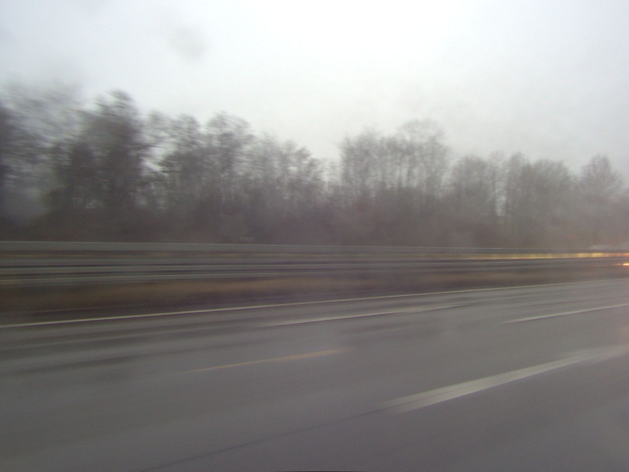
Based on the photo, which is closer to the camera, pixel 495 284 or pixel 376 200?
pixel 495 284

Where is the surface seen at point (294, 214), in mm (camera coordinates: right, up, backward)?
(-1952, 2042, -38347)

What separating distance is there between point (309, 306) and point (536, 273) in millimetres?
9916

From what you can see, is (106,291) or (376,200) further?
(376,200)

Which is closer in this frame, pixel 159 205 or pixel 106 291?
pixel 106 291

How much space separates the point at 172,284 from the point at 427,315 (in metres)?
5.55

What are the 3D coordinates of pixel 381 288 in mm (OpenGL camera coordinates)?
(1947, -1466, -11092)

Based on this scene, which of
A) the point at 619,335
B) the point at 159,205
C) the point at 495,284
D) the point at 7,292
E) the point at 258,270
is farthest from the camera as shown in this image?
the point at 159,205

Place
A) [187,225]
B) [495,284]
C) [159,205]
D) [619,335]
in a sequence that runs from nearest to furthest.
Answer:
1. [619,335]
2. [495,284]
3. [187,225]
4. [159,205]

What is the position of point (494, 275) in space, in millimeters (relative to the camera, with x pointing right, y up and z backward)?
(6406, -1358, -13606)

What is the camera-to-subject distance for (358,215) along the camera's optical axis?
40.2 m

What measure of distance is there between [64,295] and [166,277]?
6.42 ft

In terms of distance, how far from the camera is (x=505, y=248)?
15604 mm

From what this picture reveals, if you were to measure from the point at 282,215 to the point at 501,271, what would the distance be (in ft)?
94.7

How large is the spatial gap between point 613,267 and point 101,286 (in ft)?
69.5

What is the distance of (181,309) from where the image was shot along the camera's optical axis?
8.48 m

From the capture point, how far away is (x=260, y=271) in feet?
33.0

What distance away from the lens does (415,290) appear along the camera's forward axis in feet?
38.3

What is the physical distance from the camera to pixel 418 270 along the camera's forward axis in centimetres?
1336

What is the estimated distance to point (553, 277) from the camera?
15504 millimetres

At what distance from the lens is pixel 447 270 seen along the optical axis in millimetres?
14246

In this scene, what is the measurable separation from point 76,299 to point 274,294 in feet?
13.6

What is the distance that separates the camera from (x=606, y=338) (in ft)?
18.8
